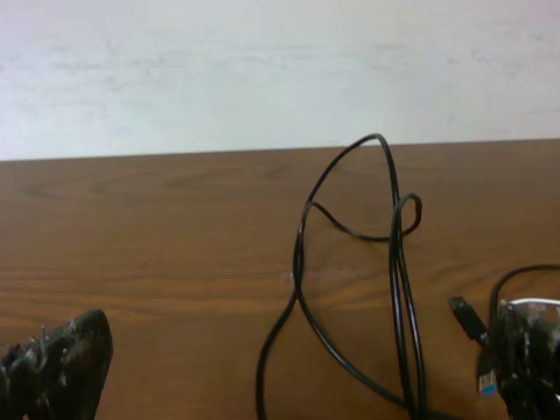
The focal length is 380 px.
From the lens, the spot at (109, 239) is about 420 millimetres away.
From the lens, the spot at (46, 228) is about 445 millimetres away.
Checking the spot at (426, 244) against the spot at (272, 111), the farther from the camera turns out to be the spot at (272, 111).
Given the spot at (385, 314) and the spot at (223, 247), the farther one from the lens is the spot at (223, 247).
